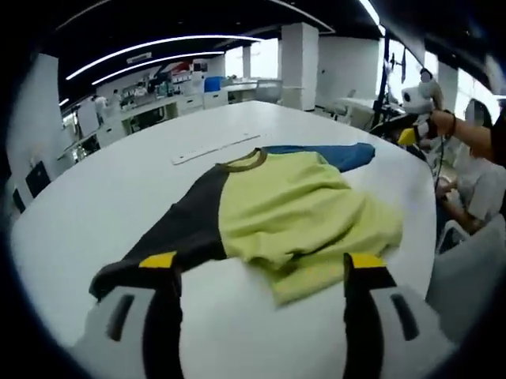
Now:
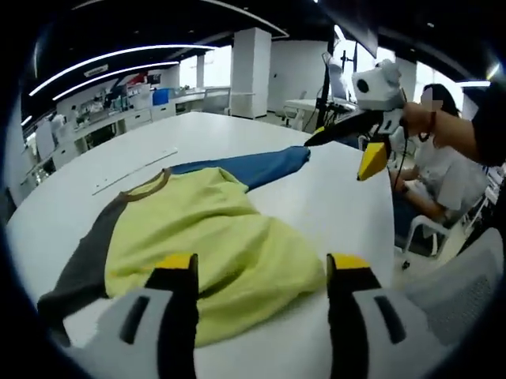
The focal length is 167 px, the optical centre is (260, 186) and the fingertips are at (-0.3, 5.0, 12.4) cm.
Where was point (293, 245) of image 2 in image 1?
[384, 211]
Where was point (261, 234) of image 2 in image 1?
[363, 202]
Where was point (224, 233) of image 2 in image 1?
[338, 199]
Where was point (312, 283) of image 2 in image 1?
[394, 238]
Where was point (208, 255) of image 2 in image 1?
[326, 217]
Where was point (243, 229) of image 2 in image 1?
[352, 197]
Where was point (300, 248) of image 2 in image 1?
[388, 213]
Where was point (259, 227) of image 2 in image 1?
[362, 197]
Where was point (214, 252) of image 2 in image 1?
[331, 214]
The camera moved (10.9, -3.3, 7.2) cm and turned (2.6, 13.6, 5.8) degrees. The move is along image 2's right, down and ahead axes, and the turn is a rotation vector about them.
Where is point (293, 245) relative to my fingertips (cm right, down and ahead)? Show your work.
Same point in image 1: (384, 211)
Lens distortion: too large to triangulate
Depth by eye ≈ 18.6 cm
Right of the camera ≈ 3.9 cm
Down from the camera ≈ 7.0 cm
Offset = (right, down, depth) − fingertips = (3.9, 7.0, 18.6) − (-0.3, 5.0, 12.4) = (4.2, 2.0, 6.2) cm
Between the fingers? no
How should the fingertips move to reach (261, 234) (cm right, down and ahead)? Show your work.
Same point in image 1: (363, 202)
Lens distortion: too large to triangulate
Depth by eye ≈ 19.8 cm
Right of the camera ≈ 0.1 cm
Down from the camera ≈ 5.9 cm
Offset = (right, down, depth) − fingertips = (0.1, 5.9, 19.8) − (-0.3, 5.0, 12.4) = (0.4, 0.9, 7.4) cm
Between the fingers? no
